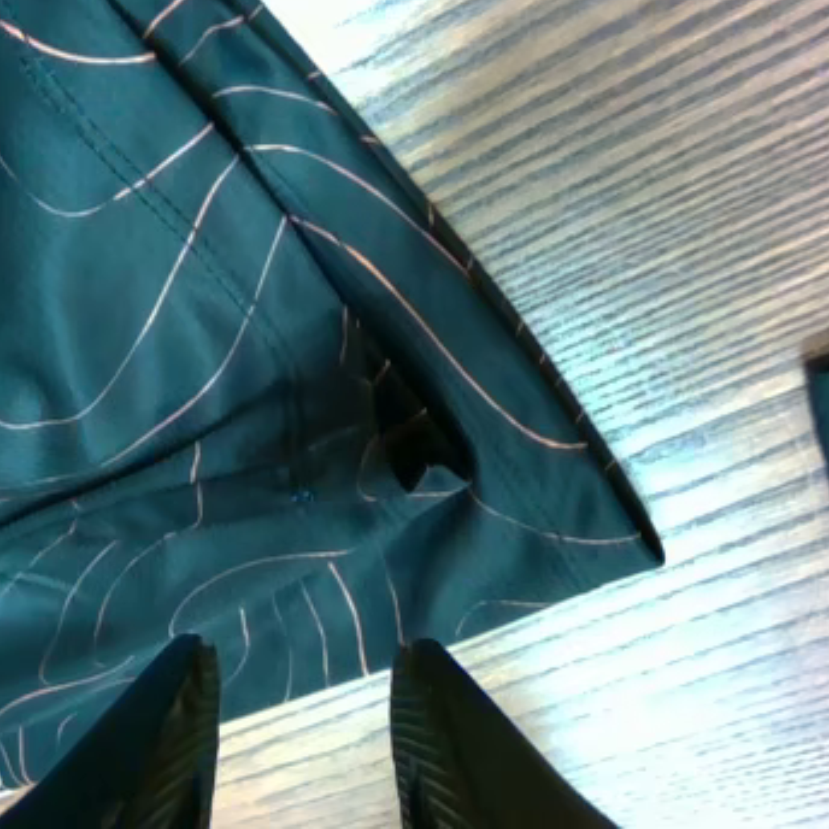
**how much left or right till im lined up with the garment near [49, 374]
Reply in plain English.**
To be in line with the garment near [49, 374], the fingertips should slide 5.4 cm to the left.

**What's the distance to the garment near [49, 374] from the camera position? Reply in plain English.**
The z-distance from the camera to the garment near [49, 374] is 16.7 cm.

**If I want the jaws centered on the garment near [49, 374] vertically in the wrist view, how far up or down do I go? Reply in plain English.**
In the gripper frame, the vertical correction needed to align with the garment near [49, 374] is 0.5 cm up.

